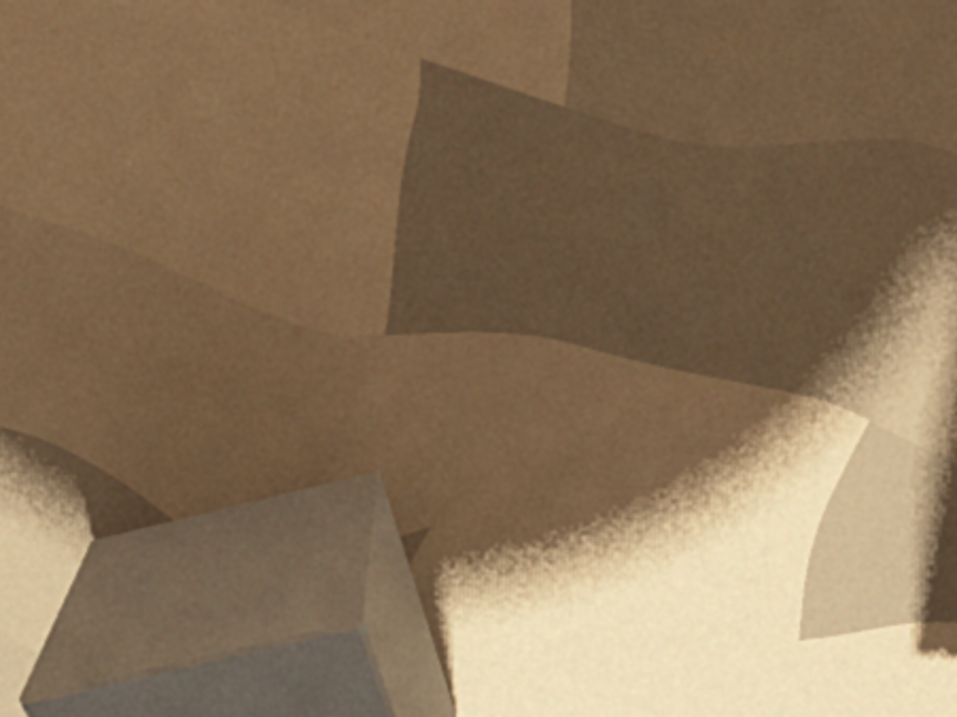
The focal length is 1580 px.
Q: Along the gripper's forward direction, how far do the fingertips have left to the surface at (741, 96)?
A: Around 0.6 in
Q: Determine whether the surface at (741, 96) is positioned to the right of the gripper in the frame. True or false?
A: True
